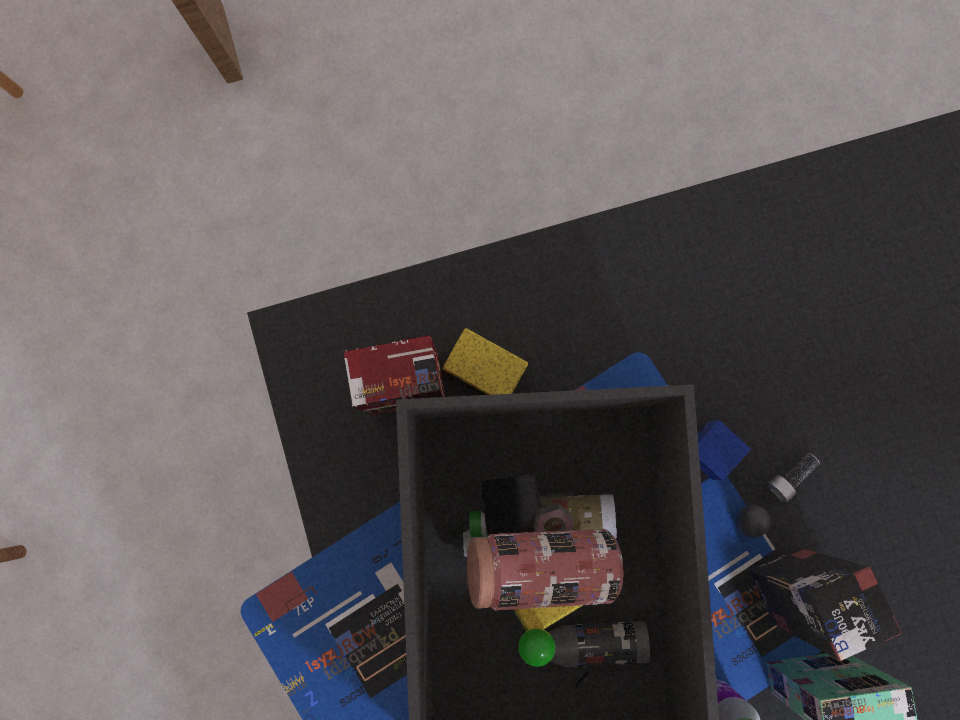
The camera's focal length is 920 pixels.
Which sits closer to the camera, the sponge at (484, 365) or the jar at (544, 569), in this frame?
the jar
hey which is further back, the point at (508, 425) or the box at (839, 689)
the point at (508, 425)
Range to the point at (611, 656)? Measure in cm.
106.1 cm
